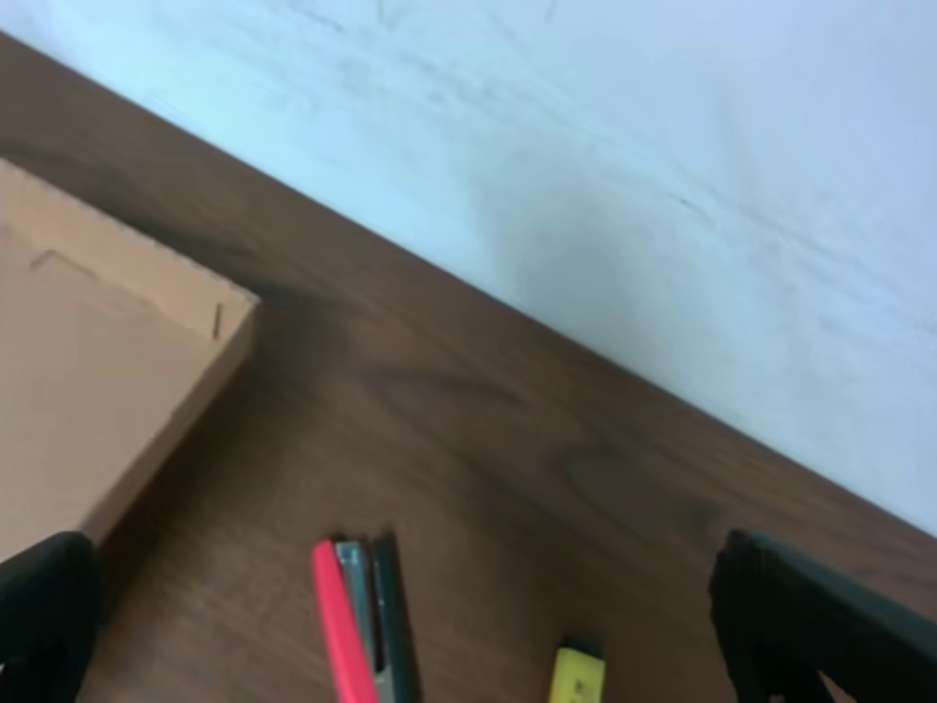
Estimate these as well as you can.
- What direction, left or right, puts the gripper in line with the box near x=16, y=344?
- Left.
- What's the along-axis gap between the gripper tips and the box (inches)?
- 7.1 inches.
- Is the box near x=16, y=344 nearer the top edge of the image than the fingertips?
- Yes.
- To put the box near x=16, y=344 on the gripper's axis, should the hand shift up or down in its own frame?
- Down.
